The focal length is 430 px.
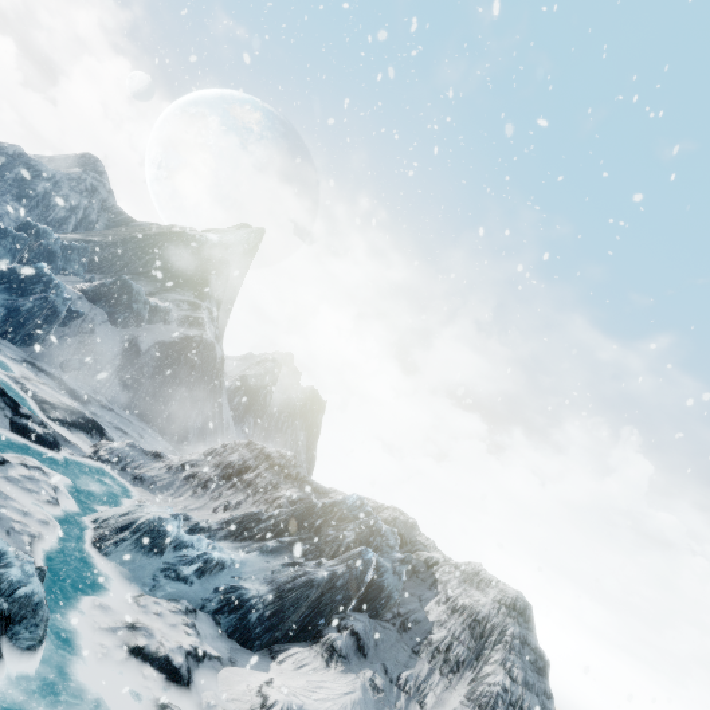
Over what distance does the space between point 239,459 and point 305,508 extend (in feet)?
20.9

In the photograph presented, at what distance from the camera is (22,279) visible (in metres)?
33.4

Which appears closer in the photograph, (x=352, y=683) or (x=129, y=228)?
(x=352, y=683)

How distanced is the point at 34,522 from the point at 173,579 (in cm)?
371

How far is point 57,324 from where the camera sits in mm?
34389

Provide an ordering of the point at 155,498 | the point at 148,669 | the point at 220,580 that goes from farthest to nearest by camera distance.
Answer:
the point at 155,498, the point at 220,580, the point at 148,669

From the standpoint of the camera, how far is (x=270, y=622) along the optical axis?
11.9m

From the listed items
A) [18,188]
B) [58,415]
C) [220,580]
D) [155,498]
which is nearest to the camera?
[220,580]

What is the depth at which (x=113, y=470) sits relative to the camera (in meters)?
18.8

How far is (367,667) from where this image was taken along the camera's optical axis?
468 inches

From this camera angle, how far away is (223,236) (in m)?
70.4

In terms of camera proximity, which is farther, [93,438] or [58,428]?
[93,438]

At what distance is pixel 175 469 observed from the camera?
20.7 metres

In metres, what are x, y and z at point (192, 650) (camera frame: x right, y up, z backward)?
(-3.54, -6.41, -9.27)

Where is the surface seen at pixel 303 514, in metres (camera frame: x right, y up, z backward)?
(-2.04, -6.27, -16.84)

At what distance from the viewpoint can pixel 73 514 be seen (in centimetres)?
1237

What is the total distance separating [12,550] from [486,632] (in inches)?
511

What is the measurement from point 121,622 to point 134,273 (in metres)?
54.8

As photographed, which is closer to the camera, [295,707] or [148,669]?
[148,669]

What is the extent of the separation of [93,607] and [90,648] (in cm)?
125

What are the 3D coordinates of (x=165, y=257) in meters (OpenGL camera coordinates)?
(-26.55, 13.67, -59.53)

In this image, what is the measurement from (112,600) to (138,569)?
152 cm

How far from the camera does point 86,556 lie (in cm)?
1071
